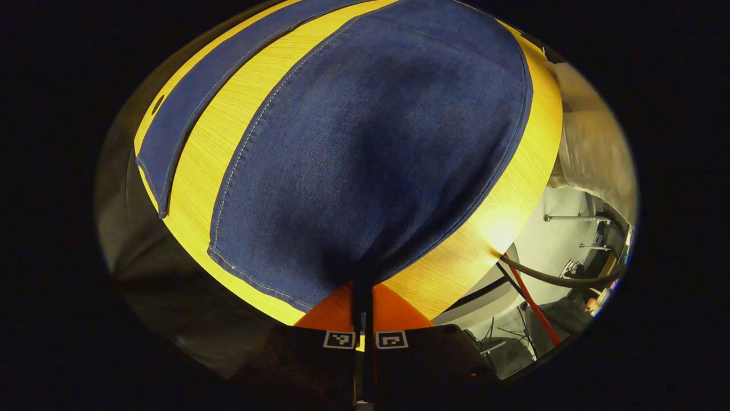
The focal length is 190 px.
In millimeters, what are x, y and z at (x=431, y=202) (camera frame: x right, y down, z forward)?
(42, -4, 110)

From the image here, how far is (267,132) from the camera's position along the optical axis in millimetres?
103

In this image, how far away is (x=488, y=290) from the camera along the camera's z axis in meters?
0.20

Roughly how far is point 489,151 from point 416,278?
114mm

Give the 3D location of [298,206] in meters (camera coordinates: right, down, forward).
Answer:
(-0.043, -0.001, 0.113)

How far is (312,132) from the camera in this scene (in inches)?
4.08

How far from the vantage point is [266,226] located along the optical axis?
0.12m

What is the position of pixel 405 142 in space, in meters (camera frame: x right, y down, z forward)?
(0.025, -0.046, 0.104)

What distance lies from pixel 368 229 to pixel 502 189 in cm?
10.0

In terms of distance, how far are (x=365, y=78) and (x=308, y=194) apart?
98 mm

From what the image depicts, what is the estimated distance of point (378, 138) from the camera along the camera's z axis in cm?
10.4

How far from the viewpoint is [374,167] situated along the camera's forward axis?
0.353 feet

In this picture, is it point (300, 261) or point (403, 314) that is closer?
point (403, 314)

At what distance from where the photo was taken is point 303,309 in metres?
0.13

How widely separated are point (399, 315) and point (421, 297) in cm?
5.0

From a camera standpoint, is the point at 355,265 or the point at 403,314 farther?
the point at 355,265

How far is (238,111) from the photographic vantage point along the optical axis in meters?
0.10

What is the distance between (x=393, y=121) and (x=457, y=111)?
1.82 inches

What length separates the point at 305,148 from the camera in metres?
0.11

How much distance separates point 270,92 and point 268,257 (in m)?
0.14
